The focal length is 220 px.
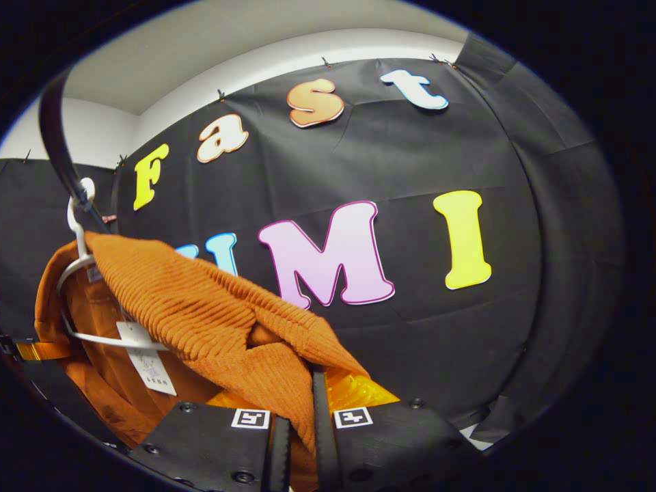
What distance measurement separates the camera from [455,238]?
51.5cm

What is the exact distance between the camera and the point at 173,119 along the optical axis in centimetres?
90.1

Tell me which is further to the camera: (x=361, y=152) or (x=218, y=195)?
(x=218, y=195)

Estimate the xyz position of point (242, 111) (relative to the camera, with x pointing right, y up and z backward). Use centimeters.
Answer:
(-30.9, 60.7, -65.0)

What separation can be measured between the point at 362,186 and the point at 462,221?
302mm

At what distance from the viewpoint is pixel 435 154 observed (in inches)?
21.09

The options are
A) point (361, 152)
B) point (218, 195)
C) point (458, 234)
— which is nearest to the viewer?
point (458, 234)

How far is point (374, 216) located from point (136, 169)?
45.57 inches

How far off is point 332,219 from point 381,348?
0.44 m

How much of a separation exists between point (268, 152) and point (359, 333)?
688 millimetres

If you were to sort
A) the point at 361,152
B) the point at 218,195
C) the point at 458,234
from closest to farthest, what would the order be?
the point at 458,234, the point at 361,152, the point at 218,195

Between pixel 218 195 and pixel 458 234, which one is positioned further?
pixel 218 195

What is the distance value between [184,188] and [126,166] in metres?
0.62

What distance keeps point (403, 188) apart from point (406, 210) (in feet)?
0.23

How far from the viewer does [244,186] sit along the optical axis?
0.64 m

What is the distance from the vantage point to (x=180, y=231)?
2.198ft

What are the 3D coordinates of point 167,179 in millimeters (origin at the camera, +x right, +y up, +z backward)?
(-658, 328, -682)

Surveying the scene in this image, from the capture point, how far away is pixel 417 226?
1.771 ft

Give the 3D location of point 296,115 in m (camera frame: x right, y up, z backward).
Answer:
(-0.091, 0.512, -0.615)

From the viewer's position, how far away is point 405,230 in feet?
1.79

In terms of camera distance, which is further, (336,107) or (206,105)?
(206,105)

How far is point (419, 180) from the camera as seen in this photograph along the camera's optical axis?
21.44 inches

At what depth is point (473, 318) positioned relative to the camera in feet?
1.63
